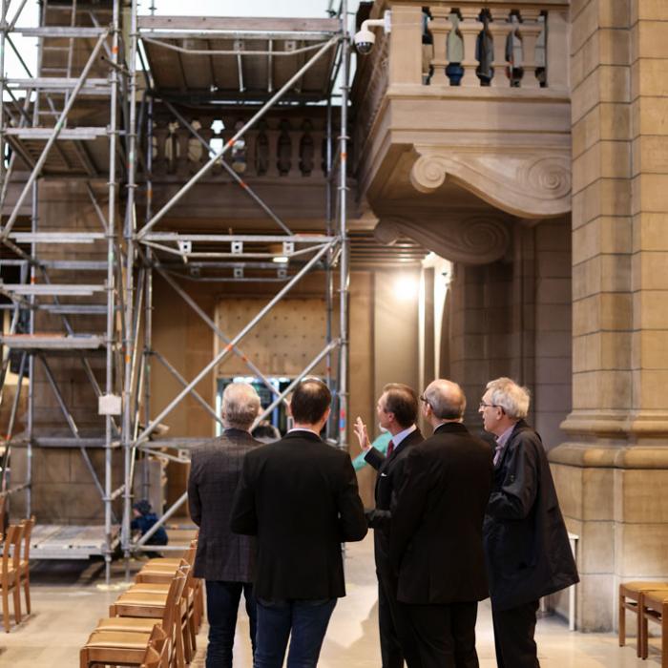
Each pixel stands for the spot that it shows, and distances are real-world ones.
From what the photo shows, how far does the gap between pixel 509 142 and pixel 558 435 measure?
3691 millimetres

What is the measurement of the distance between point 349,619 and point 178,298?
338 inches

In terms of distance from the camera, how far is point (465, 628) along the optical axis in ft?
16.2

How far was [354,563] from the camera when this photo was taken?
11258 millimetres

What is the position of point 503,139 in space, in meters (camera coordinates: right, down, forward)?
(1.45, -1.67, 9.07)

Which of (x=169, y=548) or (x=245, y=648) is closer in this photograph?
(x=245, y=648)

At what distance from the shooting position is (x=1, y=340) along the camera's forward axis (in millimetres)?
9797

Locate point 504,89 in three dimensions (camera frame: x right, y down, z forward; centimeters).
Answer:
(146, -209, 904)

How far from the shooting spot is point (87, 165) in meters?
10.9

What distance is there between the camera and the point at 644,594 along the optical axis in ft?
22.8

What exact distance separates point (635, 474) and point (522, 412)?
2619 mm

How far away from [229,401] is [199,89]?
7116 millimetres

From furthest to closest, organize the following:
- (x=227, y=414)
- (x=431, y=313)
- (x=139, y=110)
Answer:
(x=431, y=313) → (x=139, y=110) → (x=227, y=414)

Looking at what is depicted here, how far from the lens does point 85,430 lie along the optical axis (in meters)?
11.1

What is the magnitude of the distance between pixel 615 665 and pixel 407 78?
16.2 feet

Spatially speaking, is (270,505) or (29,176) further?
(29,176)

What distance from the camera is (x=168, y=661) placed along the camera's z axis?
5547 mm

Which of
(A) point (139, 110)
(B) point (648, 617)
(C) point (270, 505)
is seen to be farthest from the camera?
(A) point (139, 110)

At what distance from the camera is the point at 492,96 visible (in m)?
9.04

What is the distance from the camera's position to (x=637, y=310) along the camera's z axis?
7797 mm

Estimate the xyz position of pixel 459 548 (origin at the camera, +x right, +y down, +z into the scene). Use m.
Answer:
(0.57, 0.97, 4.79)

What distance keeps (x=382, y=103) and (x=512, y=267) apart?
3238 millimetres

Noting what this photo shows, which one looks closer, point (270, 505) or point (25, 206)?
point (270, 505)
